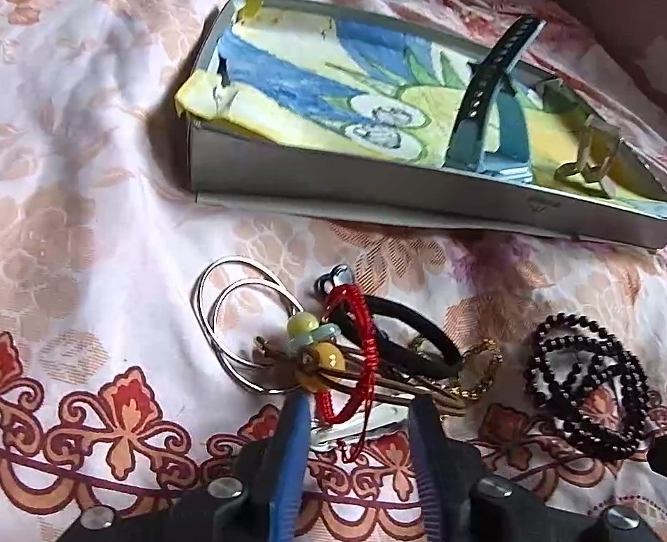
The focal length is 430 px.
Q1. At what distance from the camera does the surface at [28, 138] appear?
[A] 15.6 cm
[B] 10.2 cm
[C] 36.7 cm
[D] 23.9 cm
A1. A

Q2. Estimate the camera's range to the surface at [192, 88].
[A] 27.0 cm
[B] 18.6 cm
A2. B

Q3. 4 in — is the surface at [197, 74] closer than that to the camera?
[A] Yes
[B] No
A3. B

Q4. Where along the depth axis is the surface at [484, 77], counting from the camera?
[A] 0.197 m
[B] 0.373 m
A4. A

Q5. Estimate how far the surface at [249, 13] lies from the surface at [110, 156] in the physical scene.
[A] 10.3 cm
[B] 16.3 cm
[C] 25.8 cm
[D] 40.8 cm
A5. C

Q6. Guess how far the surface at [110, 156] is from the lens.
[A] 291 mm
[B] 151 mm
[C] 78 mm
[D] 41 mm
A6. B

